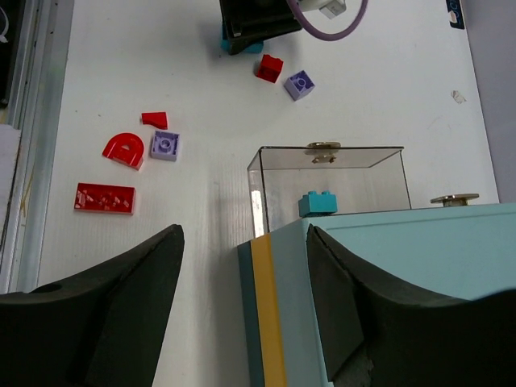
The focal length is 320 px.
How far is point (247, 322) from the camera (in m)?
0.385
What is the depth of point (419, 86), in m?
0.561
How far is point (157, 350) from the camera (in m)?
0.116
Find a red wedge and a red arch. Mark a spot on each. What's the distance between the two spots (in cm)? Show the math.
Red wedge: pixel (155, 120), depth ≈ 41.9 cm
Red arch: pixel (123, 148), depth ≈ 40.1 cm
Difference across the image ≈ 5.3 cm
Depth difference = 41.9 − 40.1 = 1.8 cm
Distance = √(difference across the image² + depth difference²) = √(5.3² + 1.8²) = 5.6 cm
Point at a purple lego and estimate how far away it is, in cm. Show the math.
Location: (165, 145)
Edge pixels: (162, 159), (167, 131)
Size in pixels = √((167 − 162)² + (159 − 131)²) = 28 px
Actual size ≈ 3.8 cm
Depth = focal length × actual size ÷ size in pixels = 320 × 3.8 ÷ 28 = 43.4 cm
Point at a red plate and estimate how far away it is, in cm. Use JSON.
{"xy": [106, 197], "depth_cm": 37.6}
